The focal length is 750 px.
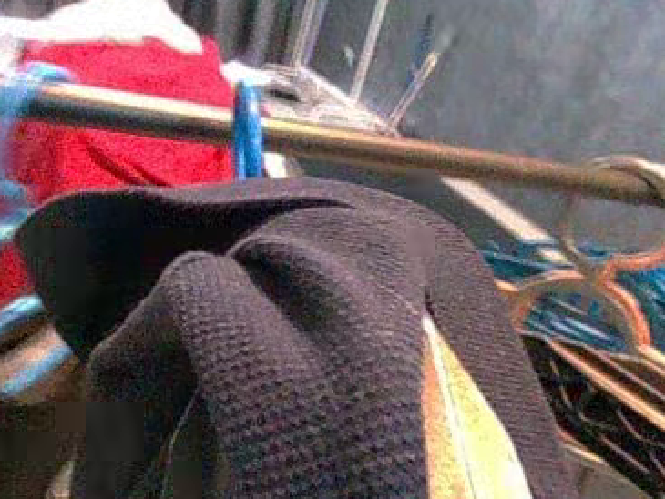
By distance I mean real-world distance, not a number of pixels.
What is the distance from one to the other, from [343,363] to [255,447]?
0.034 ft

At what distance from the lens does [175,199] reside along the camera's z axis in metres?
0.12

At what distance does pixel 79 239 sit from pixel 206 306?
75mm

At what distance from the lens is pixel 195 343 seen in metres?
0.07

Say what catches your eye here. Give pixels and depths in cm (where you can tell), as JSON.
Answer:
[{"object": "blue hook", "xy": [248, 132]}, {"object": "rail", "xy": [405, 146]}, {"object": "dark garment", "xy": [297, 381], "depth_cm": 6.6}]

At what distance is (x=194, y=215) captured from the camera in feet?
0.40

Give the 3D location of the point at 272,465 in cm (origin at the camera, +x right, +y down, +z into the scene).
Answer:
(-0.5, 1.8, 6.3)

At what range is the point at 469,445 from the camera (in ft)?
0.22

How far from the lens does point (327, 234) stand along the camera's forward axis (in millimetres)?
89

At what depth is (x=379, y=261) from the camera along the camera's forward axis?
80mm

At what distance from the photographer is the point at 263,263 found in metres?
0.08

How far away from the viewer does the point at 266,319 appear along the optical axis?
71 millimetres

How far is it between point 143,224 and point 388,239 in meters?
0.06

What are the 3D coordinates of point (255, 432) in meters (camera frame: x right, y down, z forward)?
(-0.007, 0.015, 0.064)
